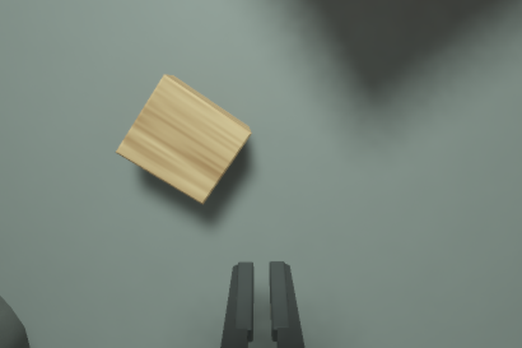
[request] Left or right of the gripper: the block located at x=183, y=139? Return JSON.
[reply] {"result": "left"}
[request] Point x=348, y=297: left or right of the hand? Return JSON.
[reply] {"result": "right"}
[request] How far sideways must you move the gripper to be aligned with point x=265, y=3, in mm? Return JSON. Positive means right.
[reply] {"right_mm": 3}
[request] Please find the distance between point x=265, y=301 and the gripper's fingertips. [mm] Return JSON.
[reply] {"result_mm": 51}
